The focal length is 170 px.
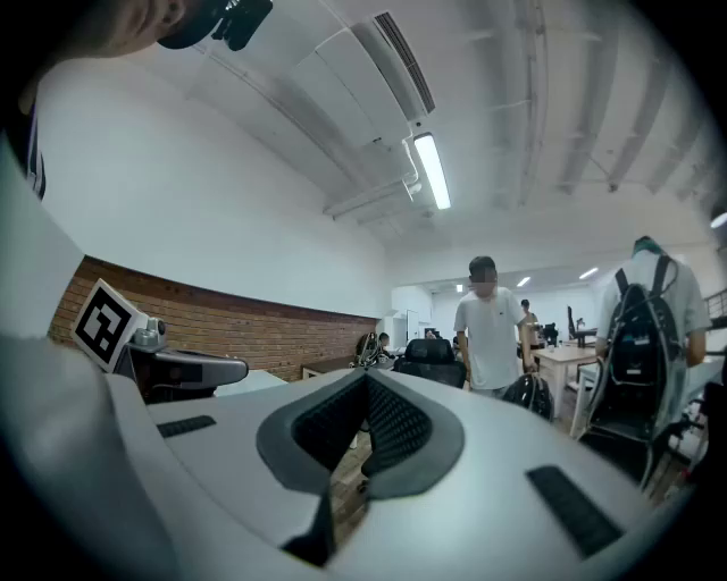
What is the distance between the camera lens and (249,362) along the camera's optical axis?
1.33m

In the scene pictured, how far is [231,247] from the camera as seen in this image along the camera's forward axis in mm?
1198

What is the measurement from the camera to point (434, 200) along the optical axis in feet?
7.93

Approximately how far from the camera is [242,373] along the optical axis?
14.9 centimetres

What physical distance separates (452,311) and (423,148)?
5414mm

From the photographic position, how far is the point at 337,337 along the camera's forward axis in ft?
7.92

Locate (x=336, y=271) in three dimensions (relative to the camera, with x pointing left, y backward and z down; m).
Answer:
(0.410, -2.338, -0.216)

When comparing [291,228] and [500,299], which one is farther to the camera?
[291,228]

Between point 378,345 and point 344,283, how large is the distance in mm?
1003

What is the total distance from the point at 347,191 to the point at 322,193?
35.7 cm

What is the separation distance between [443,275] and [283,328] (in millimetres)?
2750

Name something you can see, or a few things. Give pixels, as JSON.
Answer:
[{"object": "bag", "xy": [529, 395]}]

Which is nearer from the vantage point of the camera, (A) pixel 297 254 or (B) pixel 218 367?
(B) pixel 218 367

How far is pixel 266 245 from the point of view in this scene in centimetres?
148.6

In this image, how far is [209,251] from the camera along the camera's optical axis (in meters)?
1.04

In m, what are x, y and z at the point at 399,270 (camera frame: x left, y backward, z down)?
(-0.684, -3.522, -0.349)

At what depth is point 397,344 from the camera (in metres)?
3.83
